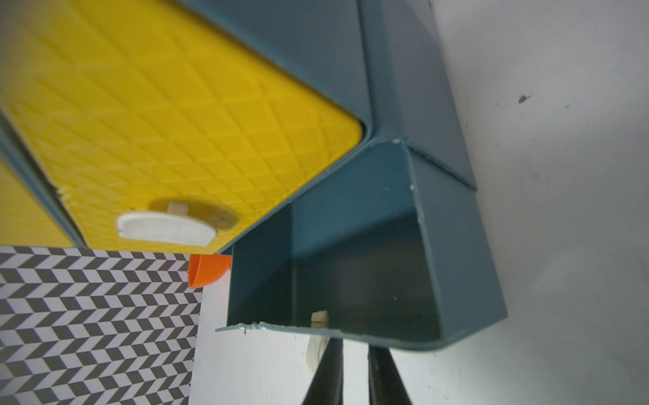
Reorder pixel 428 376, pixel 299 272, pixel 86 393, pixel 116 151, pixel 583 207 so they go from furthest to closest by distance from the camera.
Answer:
1. pixel 86 393
2. pixel 299 272
3. pixel 428 376
4. pixel 583 207
5. pixel 116 151

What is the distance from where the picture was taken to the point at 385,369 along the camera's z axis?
0.070 m

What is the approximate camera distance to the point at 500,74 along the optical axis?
0.383 ft

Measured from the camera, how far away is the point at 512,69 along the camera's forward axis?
113 millimetres

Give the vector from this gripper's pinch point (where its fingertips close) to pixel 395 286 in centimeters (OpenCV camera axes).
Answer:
(3.2, -0.7, 4.5)

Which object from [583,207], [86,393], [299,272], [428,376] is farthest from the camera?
[86,393]

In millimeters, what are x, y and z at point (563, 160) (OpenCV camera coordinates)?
(95, -19, 95)

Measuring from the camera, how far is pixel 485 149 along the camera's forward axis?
0.116m

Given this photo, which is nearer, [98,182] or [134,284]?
[98,182]

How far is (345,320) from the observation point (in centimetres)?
16.5

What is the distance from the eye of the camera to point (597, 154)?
3.46 inches

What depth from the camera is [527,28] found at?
112 mm

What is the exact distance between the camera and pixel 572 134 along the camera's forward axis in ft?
0.308

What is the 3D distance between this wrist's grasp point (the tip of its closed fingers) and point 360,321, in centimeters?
6.2

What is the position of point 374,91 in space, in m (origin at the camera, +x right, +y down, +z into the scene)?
(0.012, -0.034, 0.071)

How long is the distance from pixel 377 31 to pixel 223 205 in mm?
86

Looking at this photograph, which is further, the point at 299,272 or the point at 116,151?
the point at 299,272

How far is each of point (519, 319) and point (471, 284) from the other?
37 millimetres

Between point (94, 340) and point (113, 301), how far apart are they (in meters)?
0.069

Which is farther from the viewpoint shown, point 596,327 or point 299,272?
point 299,272

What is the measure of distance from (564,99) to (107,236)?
22.7 centimetres

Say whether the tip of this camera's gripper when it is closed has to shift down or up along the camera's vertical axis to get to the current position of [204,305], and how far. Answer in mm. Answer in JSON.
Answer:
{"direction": "down", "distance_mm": 156}

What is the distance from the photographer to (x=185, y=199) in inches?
3.57

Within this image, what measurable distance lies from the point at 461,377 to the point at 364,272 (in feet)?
0.237

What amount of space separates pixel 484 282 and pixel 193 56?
4.51 inches

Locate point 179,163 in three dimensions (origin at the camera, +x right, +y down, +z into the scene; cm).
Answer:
(-4.8, -1.3, 7.0)

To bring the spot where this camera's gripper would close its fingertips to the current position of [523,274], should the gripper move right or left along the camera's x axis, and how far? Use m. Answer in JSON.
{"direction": "right", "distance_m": 0.077}
